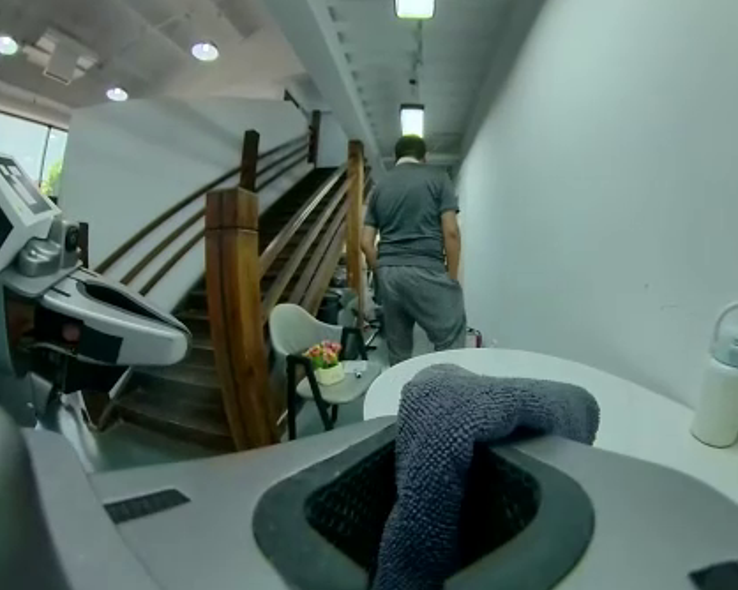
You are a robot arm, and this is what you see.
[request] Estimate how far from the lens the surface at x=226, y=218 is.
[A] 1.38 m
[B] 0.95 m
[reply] [B]
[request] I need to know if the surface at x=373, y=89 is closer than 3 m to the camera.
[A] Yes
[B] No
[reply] [A]
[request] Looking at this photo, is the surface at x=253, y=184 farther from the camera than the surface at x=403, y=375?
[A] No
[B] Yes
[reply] [B]
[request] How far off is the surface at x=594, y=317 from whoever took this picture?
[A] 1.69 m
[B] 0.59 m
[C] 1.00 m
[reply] [B]
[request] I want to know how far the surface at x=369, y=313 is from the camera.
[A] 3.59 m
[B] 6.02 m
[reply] [A]
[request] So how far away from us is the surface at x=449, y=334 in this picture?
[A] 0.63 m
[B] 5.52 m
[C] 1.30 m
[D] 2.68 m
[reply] [C]
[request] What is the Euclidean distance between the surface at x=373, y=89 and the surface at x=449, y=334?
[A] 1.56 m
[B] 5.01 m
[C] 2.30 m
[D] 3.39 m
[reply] [C]
